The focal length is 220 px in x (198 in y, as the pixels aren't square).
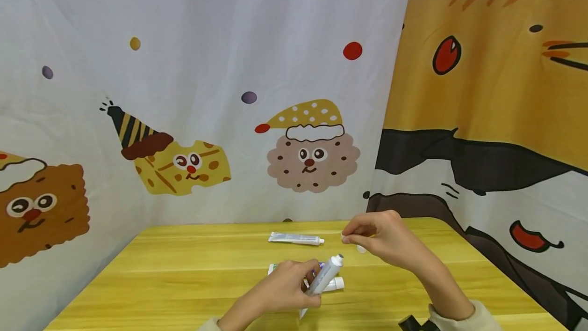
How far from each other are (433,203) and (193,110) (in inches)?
31.09

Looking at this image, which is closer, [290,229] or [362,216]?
[362,216]

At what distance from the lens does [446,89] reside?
576mm

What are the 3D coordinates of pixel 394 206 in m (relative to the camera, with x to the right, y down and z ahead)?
(0.336, 0.151, 0.730)

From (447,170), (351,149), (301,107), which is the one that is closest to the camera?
(301,107)

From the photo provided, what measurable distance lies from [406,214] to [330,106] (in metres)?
0.473

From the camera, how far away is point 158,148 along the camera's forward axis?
58.9cm

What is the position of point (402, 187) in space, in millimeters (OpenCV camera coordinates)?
(358, 79, 720)

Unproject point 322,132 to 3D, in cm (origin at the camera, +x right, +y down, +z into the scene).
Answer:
(7.7, -9.9, 58.8)

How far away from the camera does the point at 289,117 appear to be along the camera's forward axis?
56.5cm

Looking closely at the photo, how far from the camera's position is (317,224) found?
722 mm

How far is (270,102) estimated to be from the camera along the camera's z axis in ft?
1.795

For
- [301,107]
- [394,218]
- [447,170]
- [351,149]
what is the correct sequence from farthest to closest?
[447,170]
[351,149]
[301,107]
[394,218]

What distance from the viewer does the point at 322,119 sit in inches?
22.55

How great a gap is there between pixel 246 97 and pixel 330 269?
18.08 inches

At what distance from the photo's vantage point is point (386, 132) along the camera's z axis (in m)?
0.622

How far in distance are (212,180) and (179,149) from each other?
0.132 meters

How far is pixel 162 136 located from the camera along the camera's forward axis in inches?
22.66

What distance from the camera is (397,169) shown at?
26.28 inches

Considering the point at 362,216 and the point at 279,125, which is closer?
the point at 362,216

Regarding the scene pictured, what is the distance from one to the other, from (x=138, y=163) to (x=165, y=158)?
3.24 inches

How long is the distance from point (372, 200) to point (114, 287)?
2.419 ft

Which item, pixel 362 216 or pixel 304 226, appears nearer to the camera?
pixel 362 216
